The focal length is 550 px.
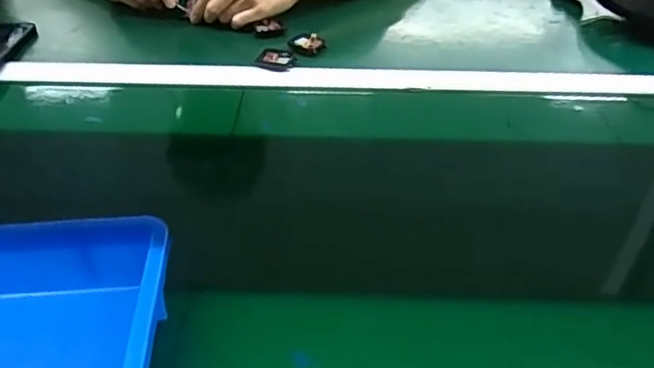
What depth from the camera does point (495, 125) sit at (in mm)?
616

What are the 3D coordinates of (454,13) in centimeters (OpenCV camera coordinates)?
(19.3, -25.7, 83.4)

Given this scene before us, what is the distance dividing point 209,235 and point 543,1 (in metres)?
0.716

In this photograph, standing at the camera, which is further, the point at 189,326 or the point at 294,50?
the point at 294,50

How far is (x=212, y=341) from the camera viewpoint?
1.287ft

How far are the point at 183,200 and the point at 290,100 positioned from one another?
0.445m

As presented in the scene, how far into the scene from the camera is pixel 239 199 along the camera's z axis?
3.554 ft

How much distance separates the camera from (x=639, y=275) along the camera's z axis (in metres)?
0.857

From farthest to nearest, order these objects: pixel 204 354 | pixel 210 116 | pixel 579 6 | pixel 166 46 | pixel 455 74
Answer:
pixel 579 6 > pixel 166 46 > pixel 455 74 > pixel 210 116 > pixel 204 354

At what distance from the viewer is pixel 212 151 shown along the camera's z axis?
102.1 cm

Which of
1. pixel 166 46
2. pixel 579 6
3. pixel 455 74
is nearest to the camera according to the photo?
pixel 455 74

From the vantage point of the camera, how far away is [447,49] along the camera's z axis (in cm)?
74.3

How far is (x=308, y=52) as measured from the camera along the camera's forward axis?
71.1cm

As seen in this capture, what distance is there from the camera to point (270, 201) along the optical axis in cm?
110.6

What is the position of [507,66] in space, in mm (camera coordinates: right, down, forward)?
(235, -153, 717)

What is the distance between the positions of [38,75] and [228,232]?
49.3cm

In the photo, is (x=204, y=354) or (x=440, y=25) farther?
(x=440, y=25)

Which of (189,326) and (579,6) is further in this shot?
(579,6)

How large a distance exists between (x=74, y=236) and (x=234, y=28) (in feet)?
1.495

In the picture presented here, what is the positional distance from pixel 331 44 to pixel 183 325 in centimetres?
46.4

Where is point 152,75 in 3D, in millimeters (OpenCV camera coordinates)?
(-215, -133, 678)

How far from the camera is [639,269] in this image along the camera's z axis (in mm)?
850

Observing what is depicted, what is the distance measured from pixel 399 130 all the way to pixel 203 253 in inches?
21.78
